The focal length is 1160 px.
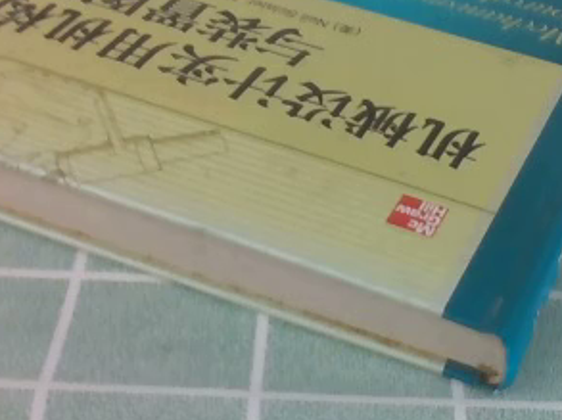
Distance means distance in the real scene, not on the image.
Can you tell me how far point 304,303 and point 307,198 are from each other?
28mm

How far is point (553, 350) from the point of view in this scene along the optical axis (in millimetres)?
287

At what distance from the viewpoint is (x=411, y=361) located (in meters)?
0.282

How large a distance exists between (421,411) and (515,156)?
80 mm

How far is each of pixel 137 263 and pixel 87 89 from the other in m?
0.055

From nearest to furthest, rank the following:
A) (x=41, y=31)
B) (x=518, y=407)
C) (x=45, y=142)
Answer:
1. (x=518, y=407)
2. (x=45, y=142)
3. (x=41, y=31)

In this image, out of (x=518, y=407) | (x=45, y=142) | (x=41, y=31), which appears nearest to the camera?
(x=518, y=407)

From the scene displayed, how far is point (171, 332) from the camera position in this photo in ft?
0.956

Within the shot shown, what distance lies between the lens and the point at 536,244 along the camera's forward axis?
28.5 cm

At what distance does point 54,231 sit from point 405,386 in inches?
4.14

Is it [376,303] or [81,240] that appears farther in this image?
[81,240]

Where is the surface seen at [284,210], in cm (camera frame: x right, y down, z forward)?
(0.1, 0.0, 29.4)

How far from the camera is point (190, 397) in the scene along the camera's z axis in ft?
0.902

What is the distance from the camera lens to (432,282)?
0.275m

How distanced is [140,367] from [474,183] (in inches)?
3.85

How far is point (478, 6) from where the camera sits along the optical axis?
370mm

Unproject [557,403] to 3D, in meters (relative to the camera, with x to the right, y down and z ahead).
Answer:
(0.066, 0.047, 0.273)

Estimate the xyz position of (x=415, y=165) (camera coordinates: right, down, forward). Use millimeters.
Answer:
(36, -12, 308)

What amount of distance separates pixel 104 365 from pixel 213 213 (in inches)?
1.80

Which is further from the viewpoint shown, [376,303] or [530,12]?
[530,12]

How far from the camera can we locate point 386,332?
11.10 inches

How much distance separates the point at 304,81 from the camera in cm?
33.7
